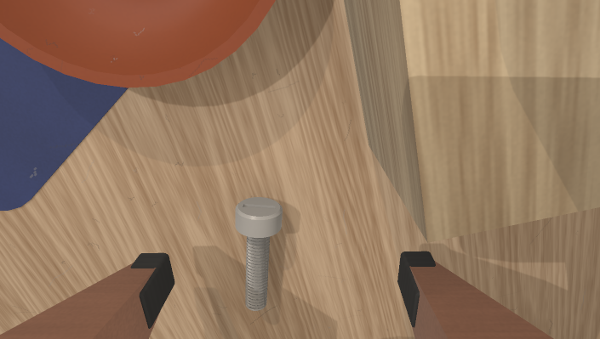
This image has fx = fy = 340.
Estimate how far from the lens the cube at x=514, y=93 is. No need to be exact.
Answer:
5 cm
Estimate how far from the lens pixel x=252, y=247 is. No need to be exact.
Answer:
11 cm
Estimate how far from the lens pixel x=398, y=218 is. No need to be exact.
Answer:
12 cm
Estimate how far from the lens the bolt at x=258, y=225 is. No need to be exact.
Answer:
11 cm
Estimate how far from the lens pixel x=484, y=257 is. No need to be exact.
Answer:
13 cm
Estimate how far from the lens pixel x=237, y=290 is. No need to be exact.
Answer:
13 cm
